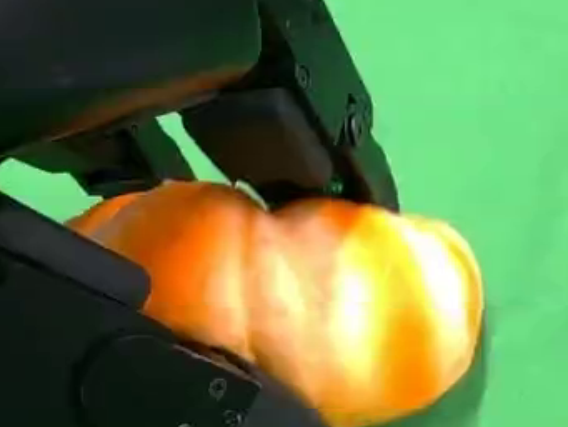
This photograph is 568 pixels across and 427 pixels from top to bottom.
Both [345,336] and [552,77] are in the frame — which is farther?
[552,77]

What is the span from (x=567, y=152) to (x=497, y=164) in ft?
0.084

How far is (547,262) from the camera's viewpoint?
7.59 inches

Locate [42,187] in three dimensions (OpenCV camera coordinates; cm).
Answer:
(-9.6, -1.0, 25.9)

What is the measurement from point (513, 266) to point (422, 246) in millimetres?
63

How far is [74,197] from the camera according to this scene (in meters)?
0.251

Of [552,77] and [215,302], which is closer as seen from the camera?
[215,302]

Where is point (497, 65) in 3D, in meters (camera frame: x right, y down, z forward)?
(0.093, -0.064, 0.291)

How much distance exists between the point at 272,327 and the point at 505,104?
0.181m

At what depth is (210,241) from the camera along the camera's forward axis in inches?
4.91

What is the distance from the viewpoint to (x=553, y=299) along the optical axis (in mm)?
181

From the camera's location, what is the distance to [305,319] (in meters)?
0.125

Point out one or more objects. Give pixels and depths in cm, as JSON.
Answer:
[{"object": "orange bread roll", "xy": [315, 301], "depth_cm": 12.7}]

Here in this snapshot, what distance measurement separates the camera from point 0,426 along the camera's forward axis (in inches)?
3.18

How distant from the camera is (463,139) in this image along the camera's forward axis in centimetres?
24.9

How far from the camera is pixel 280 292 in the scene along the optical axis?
0.411 ft

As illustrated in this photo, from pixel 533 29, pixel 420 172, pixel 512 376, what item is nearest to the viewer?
pixel 512 376

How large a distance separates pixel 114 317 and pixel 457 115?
20.3 centimetres
